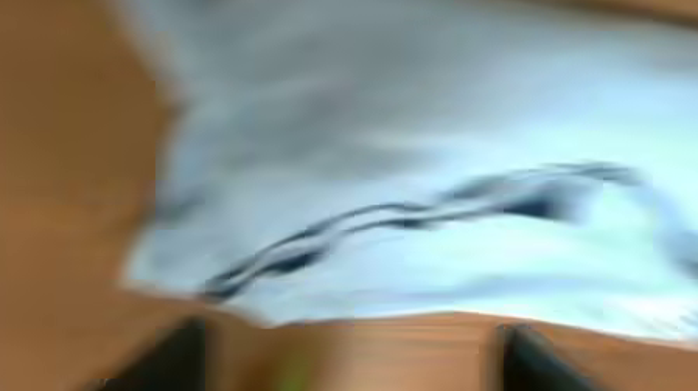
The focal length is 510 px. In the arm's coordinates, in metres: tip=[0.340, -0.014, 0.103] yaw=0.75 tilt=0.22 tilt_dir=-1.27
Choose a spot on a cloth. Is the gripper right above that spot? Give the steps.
Cloth: pixel (380, 86)
Going straight down, the gripper lands at: (385, 77)
Error right in the picture ≈ -0.002 m
Error up in the picture ≈ -0.004 m
Picture right, in the arm's axes = (cos(yaw), sin(yaw)) = (cos(0.75), sin(0.75)) = (0.732, 0.682)
Picture up, in the arm's axes = (-sin(yaw), cos(yaw)) = (-0.682, 0.732)
Move = error right × picture right + error up × picture up = -0.002 × (0.732, 0.682) + (-0.004) × (-0.682, 0.732) = (0.001, -0.004) m
Goal = tip + move = (0.340, -0.014) + (0.001, -0.004) = (0.341, -0.018) m
Distance to move = √(0.001² + (-0.004)²) = 0.004 m
Lined up (within 0.02 m)? 0.004 < 0.02, so yes
